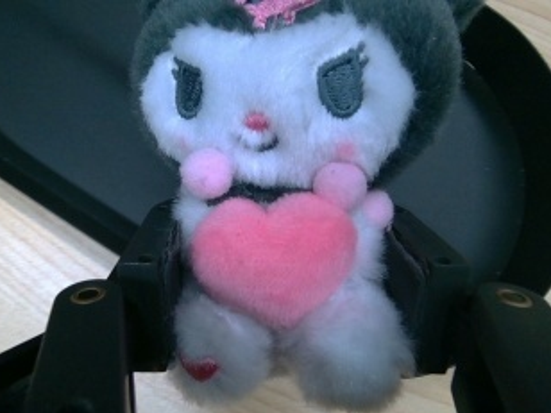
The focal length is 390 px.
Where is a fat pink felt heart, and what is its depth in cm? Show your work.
Pixel: (272, 254)
Endpoints: (208, 218), (339, 284)
Span in the image = √((339 - 208)² + (284 - 218)²) = 147 px
Real span ≈ 2.5 cm
Distance from the camera = focal length × real span / span in the image = 390 × 2.5 / 147 = 6.6 cm
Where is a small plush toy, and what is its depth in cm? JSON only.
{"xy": [296, 90], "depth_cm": 5.9}
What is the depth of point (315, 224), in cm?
6.2
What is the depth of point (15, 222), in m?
0.18
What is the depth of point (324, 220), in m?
0.06
